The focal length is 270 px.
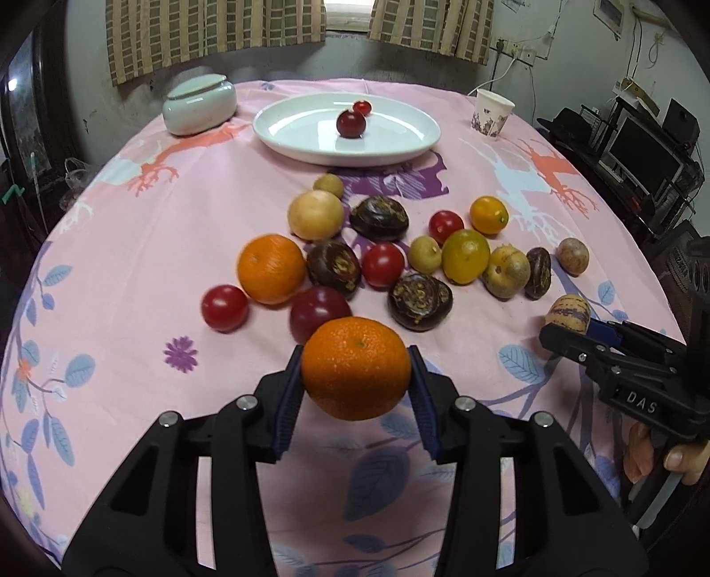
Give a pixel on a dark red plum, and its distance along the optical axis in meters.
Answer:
[317,309], 0.148 meters

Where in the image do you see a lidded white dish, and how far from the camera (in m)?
(199, 104), 0.312 m

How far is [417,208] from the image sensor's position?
10.11 inches

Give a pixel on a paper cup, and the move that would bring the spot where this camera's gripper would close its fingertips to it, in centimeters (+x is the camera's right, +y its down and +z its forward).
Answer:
[492,113], offset (23.1, -31.7, 22.3)

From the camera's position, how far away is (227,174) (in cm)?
27.1

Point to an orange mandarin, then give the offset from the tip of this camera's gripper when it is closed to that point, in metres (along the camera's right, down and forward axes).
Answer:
[355,369], offset (0.000, -0.004, -0.037)

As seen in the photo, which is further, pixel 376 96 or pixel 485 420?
pixel 376 96

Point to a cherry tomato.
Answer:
(362,107)

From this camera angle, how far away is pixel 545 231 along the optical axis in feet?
0.86

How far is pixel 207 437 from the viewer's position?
0.06 meters

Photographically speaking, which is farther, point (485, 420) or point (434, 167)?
point (434, 167)

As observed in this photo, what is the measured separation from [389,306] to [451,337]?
0.163 feet

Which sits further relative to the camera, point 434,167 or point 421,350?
point 434,167

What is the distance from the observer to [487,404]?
0.15 metres

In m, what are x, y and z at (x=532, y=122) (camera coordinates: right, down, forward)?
(0.893, -0.800, 0.987)

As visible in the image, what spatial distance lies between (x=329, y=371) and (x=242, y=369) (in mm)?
87

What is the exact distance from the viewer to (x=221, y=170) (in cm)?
27.5

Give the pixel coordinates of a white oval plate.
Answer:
[399, 142]

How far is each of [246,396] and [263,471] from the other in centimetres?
7.9

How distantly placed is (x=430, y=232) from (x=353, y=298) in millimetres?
90

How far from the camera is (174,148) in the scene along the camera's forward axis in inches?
12.47

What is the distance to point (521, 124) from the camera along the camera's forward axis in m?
0.48

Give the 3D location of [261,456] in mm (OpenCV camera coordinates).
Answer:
(-27, 51, 64)
